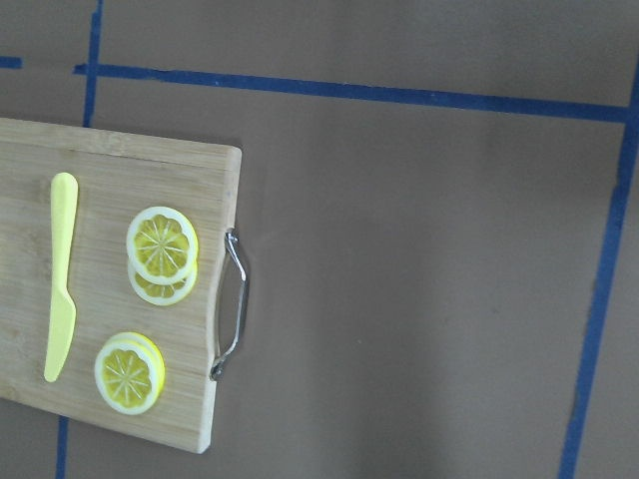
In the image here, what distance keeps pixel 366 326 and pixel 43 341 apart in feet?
0.893

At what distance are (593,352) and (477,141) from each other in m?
0.160

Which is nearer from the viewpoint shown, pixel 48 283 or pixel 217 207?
pixel 217 207

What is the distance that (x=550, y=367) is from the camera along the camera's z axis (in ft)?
1.020

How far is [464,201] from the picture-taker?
1.037ft

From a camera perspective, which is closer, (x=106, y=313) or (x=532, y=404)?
(x=532, y=404)

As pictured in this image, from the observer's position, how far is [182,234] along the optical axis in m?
0.342

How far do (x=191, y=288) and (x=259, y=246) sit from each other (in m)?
0.060

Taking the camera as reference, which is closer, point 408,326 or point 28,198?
point 408,326

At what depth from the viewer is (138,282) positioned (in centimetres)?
35.6

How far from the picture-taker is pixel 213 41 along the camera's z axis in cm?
35.1

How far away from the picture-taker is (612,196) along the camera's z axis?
0.295 meters

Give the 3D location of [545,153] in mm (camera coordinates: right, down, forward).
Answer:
(147, -56, 302)

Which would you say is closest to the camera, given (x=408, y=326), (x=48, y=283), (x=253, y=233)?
(x=408, y=326)

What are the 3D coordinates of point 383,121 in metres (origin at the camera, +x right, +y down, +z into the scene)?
(0.044, -0.082, 0.325)

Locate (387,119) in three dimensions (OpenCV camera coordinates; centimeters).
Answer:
(4.7, -8.4, 32.4)

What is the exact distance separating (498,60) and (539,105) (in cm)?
4.0

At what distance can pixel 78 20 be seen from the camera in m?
0.378

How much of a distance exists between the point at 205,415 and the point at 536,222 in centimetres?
28.1

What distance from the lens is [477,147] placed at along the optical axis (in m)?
0.312

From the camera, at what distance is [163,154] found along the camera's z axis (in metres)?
0.350

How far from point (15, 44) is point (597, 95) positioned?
456mm

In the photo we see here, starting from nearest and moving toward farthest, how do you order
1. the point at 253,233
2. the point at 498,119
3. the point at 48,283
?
the point at 498,119, the point at 253,233, the point at 48,283
